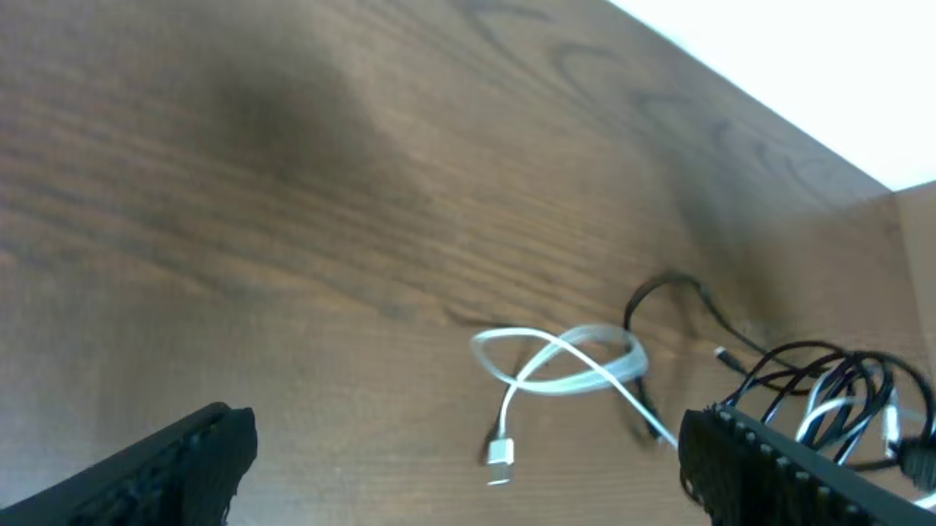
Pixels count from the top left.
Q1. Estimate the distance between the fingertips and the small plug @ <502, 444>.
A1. 8.8 inches.

